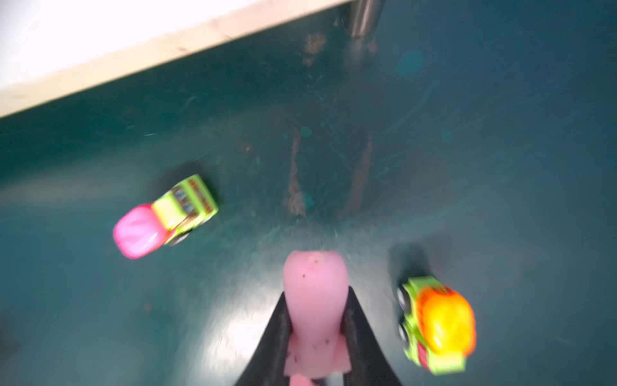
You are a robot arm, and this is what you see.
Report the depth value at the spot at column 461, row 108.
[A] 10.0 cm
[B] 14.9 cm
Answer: [B] 14.9 cm
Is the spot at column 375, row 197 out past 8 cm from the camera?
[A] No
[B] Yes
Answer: [B] Yes
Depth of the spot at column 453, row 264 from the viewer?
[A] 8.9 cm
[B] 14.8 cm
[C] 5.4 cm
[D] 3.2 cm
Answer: [B] 14.8 cm
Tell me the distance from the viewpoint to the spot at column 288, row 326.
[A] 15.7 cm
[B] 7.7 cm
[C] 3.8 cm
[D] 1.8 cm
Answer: [B] 7.7 cm
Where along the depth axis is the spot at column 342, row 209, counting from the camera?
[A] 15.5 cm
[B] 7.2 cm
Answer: [A] 15.5 cm
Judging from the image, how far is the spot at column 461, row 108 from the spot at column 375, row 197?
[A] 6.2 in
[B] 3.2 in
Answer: [B] 3.2 in
